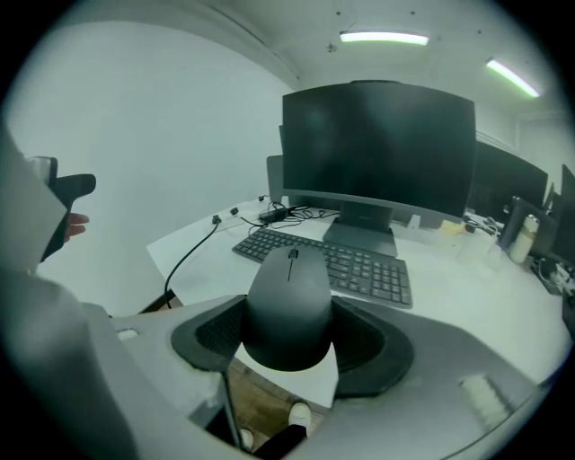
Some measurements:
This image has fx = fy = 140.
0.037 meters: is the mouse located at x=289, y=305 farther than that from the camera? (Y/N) Y
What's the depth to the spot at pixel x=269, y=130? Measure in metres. 1.725
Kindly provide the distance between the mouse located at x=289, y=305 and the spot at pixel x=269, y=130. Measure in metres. 2.251
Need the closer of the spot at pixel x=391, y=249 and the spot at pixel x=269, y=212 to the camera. spot at pixel x=391, y=249
